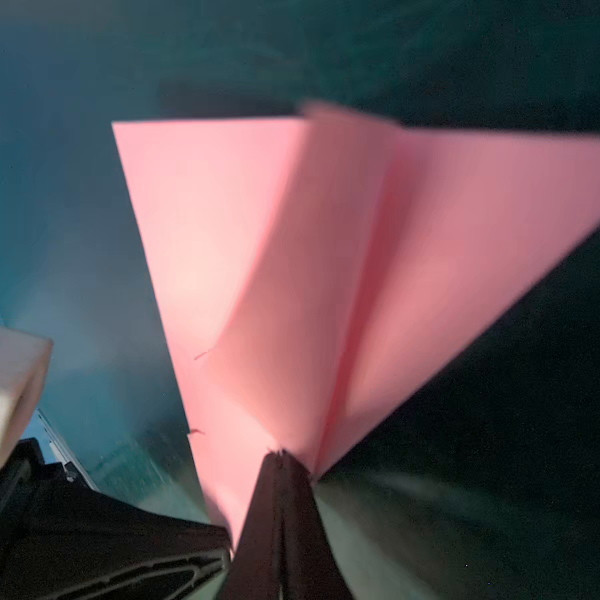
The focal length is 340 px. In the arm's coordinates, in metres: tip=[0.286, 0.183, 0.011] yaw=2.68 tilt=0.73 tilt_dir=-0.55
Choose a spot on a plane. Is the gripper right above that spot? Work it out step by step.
Plane: at (311, 259)
Where the gripper would land: (282, 460)
Offset right in the image ~ 0.009 m
Offset up in the image ~ 0.061 m
Image right, in the arm's axes = (cos(yaw), sin(yaw)) = (cos(2.68), sin(2.68)) = (-0.895, 0.445)
Image up, in the arm's axes = (-sin(yaw), cos(yaw)) = (-0.445, -0.895)
Move = offset right * image right + offset up * image up = 0.009 * (-0.895, 0.445) + 0.061 * (-0.445, -0.895) = (-0.035, -0.051) m
Goal = tip + move = (0.286, 0.183) + (-0.035, -0.051) = (0.251, 0.132) m
Length of the move = sqrt((-0.035)**2 + (-0.051)**2) = 0.062 m
Lined up (within 0.02 m)? 0.062 >= 0.02, so no
